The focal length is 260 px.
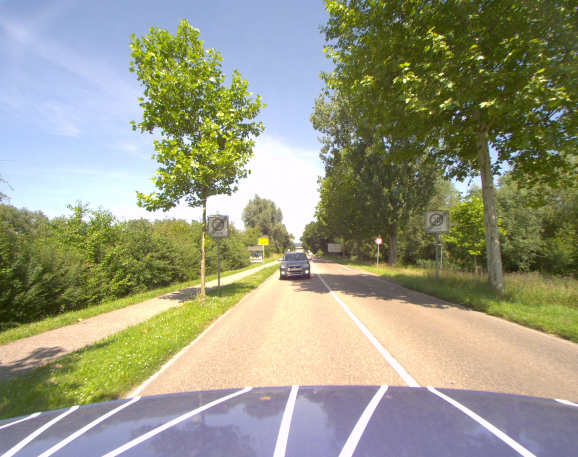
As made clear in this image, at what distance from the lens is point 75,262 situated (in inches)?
393

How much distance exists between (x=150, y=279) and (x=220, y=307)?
7.04 metres

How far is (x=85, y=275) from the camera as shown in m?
10.6

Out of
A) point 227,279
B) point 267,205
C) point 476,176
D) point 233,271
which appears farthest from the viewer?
point 267,205

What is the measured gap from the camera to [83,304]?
943 cm

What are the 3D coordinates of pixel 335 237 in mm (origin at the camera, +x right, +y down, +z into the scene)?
(13261, 2565, 74309)

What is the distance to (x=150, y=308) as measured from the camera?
9098 mm

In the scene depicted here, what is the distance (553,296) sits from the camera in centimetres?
628

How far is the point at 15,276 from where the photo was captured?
7.53 meters

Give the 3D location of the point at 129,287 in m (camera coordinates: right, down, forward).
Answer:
(-6.46, 2.40, 10.67)

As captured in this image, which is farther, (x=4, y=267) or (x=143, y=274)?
(x=143, y=274)

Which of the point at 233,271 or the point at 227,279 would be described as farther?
the point at 233,271

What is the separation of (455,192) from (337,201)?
18.2 meters

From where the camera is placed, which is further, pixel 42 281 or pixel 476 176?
pixel 476 176

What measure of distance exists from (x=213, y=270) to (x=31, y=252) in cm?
1444

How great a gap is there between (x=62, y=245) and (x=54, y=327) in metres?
6.26

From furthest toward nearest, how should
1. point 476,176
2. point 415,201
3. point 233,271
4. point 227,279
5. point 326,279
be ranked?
1. point 415,201
2. point 233,271
3. point 227,279
4. point 326,279
5. point 476,176

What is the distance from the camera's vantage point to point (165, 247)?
14961mm

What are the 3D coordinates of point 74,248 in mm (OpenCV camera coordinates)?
(-9987, 964, 12526)

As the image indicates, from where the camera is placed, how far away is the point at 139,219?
1320 centimetres

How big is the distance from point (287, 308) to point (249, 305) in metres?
1.53

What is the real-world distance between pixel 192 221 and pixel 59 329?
20.7 metres

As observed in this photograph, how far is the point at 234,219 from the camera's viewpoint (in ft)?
134
